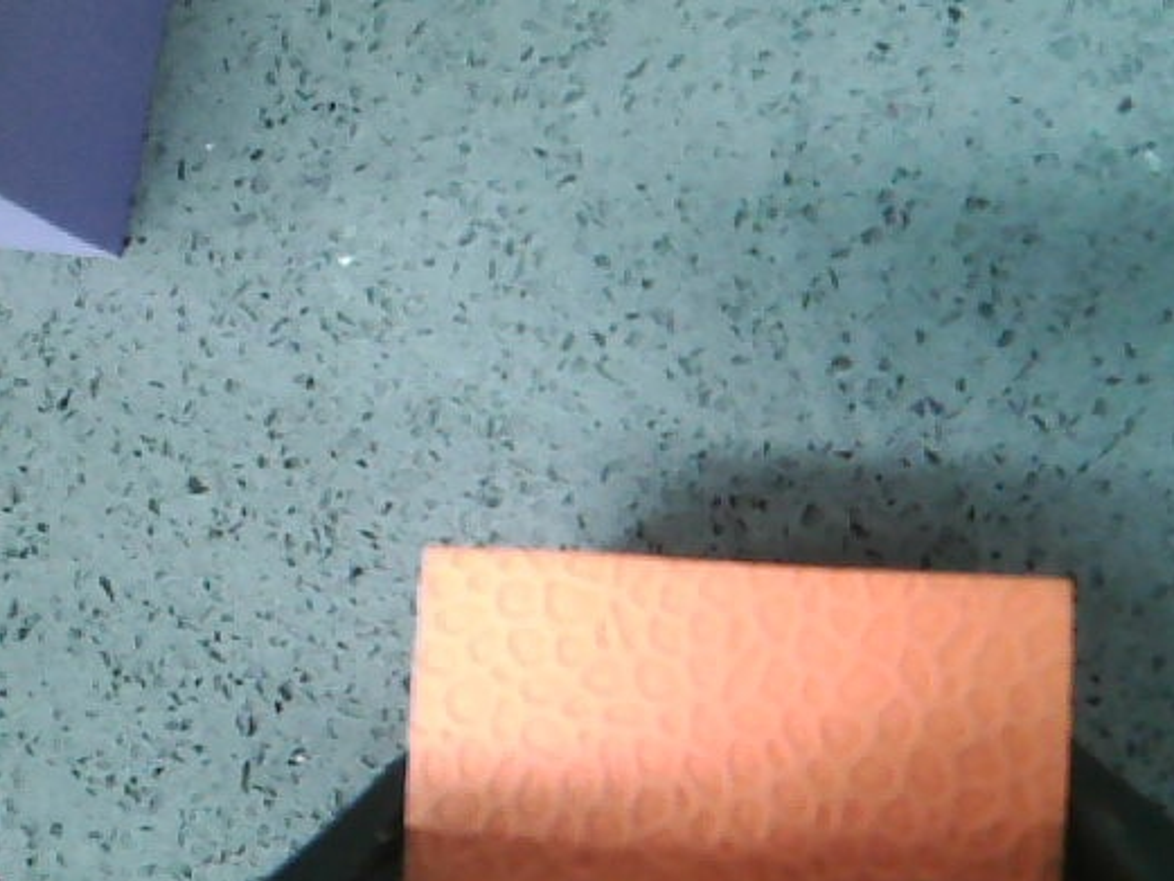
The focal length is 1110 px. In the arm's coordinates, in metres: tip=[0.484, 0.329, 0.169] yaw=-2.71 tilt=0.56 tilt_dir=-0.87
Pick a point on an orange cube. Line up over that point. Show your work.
Orange cube: pixel (737, 823)
Spot straight below the gripper: (737, 819)
Error right in the image: about 0.004 m
Error up in the image: about 0.002 m
Image right, in the arm's axes = (cos(yaw), sin(yaw)) = (cos(-2.71), sin(-2.71)) = (-0.908, -0.418)
Image up, in the arm's axes = (-sin(yaw), cos(yaw)) = (0.418, -0.908)
Move = error right * image right + error up * image up = 0.004 * (-0.908, -0.418) + 0.002 * (0.418, -0.908) = (-0.003, -0.003) m
Target = tip + move = (0.484, 0.329) + (-0.003, -0.003) = (0.481, 0.326) m
Length of the move = sqrt((-0.003)^2 + (-0.003)^2) = 0.004 m
Lined up before the move (within 0.02 m)? 0.004 < 0.02, so yes
